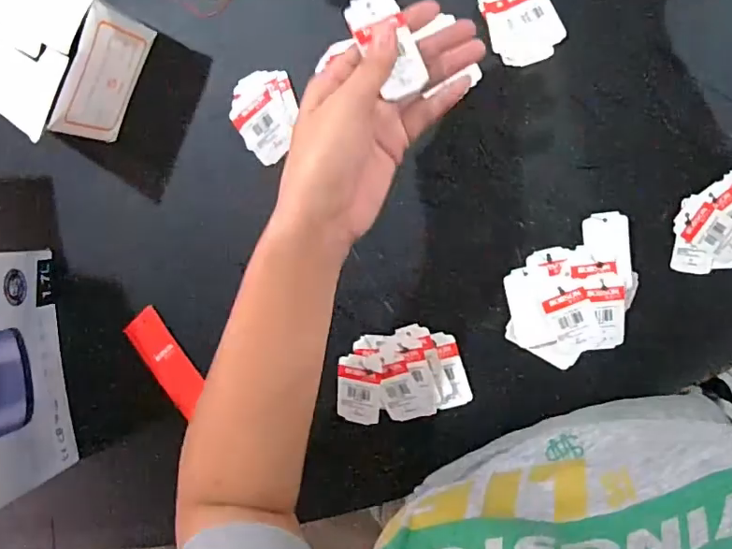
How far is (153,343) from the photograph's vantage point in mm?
457

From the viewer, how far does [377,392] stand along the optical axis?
420mm

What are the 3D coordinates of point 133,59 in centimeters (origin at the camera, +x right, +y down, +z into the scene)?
(-20.4, -16.4, 43.0)

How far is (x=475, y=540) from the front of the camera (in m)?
0.256

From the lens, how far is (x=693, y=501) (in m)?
0.224

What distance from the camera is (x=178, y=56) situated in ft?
1.444

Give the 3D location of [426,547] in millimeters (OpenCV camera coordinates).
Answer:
(21, 136, 262)

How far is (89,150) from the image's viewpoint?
458mm

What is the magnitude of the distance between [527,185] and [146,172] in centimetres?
30.5

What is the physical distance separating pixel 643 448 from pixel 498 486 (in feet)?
0.260

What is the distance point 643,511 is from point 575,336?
16.9 cm

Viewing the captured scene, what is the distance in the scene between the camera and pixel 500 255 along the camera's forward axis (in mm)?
399

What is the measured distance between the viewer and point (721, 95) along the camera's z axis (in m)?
0.340

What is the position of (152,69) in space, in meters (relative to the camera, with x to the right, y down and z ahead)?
(-0.189, -0.160, 0.442)

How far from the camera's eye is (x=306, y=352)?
1.097ft
